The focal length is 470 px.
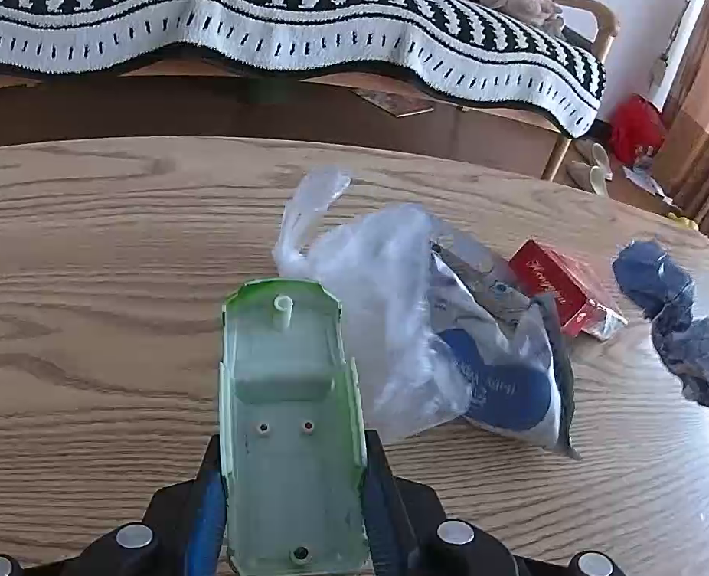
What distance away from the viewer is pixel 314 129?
52.78 inches

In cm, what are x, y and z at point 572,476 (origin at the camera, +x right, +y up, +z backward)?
(11.8, -9.5, -21.4)

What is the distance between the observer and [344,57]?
87.1cm

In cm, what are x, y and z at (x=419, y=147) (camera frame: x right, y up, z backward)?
(21.5, 44.7, -145.1)

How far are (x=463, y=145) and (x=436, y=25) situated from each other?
0.716 meters

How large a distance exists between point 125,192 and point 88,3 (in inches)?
27.27

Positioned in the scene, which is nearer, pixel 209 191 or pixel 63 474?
pixel 63 474

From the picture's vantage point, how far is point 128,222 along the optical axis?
0.833 feet

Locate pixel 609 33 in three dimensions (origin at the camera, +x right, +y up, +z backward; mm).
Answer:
(720, 702, -1014)

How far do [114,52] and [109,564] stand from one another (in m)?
0.920

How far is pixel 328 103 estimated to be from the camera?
1.478 m

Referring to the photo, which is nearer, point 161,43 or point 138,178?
point 138,178

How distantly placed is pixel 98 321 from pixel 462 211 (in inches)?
10.38

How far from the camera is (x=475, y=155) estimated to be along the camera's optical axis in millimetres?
1529

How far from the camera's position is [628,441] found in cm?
24.1

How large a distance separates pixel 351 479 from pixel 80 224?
228 mm

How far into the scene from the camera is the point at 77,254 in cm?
22.7

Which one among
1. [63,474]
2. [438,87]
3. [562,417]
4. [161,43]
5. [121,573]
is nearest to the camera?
[121,573]

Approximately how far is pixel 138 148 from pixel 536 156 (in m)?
1.687

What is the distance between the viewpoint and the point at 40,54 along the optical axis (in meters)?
0.668

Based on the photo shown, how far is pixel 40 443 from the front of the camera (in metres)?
0.154

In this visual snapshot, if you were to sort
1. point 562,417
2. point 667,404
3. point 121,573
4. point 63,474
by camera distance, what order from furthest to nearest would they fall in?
1. point 667,404
2. point 562,417
3. point 63,474
4. point 121,573

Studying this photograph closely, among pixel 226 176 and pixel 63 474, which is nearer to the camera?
pixel 63 474
